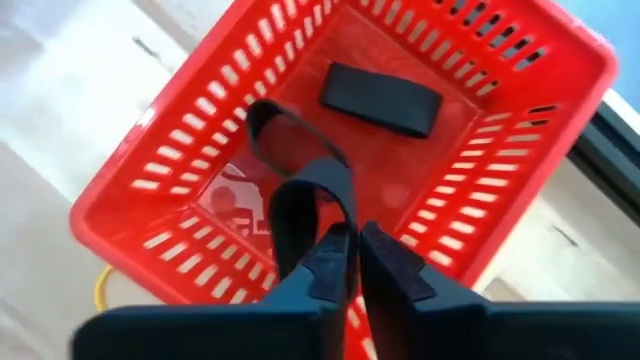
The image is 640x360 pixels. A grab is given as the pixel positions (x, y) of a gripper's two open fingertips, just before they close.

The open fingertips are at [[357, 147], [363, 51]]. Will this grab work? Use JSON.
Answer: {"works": true}

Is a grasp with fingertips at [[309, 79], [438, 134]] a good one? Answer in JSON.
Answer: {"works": true}

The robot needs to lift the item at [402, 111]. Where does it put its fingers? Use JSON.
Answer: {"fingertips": [[360, 148], [390, 62]]}

